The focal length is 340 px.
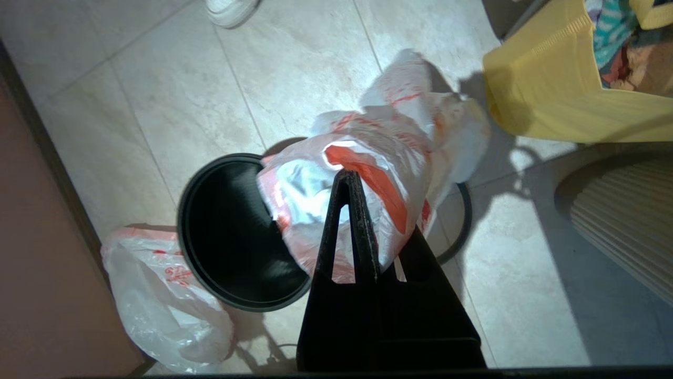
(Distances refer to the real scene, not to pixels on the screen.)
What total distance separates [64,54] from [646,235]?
1262mm

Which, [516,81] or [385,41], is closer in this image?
[516,81]

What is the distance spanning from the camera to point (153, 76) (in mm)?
846

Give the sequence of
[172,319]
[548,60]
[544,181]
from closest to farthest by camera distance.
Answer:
[548,60], [544,181], [172,319]

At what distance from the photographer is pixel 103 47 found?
0.867 metres

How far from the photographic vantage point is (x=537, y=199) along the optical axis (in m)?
0.650

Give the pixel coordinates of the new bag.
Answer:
(379, 174)

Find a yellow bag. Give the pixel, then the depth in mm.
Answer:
[551,94], 374 mm

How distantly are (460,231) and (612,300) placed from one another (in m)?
0.306

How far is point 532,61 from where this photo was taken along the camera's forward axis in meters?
0.391

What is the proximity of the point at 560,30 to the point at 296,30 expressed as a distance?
55.4 cm

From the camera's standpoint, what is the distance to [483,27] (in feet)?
2.064

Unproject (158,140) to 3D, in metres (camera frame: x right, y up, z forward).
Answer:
(-0.458, 0.133, 0.873)

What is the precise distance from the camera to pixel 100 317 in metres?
0.921

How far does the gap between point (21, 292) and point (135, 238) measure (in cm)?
26.6

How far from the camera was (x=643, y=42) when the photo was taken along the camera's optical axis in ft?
1.368

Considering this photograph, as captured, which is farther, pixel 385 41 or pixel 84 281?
pixel 84 281

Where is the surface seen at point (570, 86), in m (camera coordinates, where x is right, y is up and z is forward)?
(0.231, 0.104, 0.330)

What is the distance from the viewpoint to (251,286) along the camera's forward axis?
60.0 centimetres
